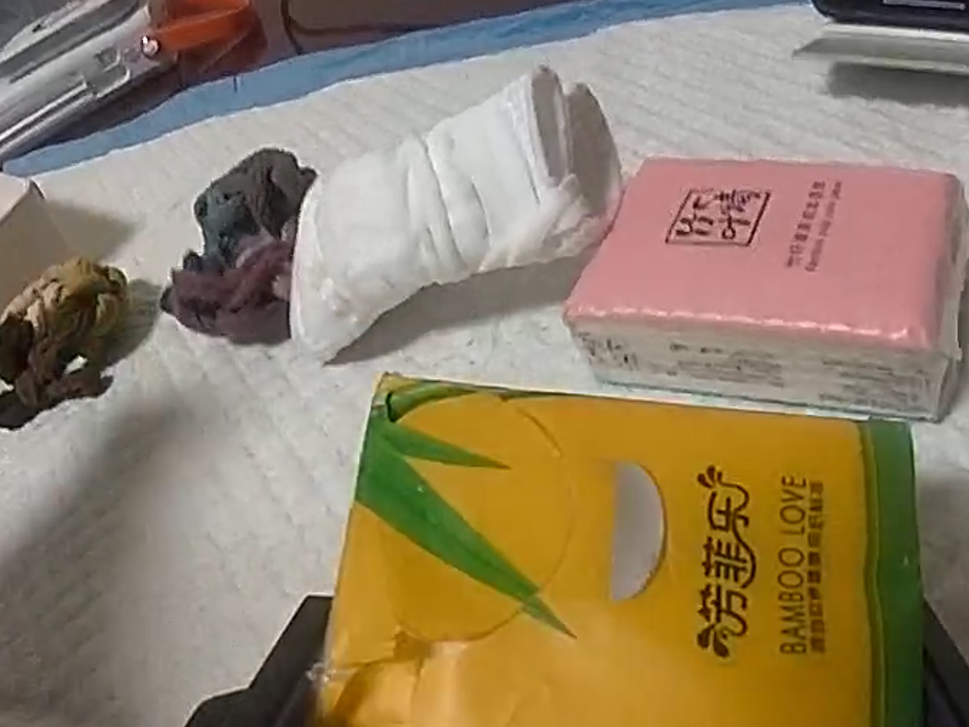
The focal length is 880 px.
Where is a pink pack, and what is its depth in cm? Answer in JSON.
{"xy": [746, 278], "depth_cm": 15.8}
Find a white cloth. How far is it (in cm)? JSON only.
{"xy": [515, 181], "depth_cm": 17.6}
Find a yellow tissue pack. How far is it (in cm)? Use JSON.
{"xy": [594, 607], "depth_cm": 9.7}
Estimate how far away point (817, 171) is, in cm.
17.5
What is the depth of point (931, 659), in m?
0.10
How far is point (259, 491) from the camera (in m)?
0.19
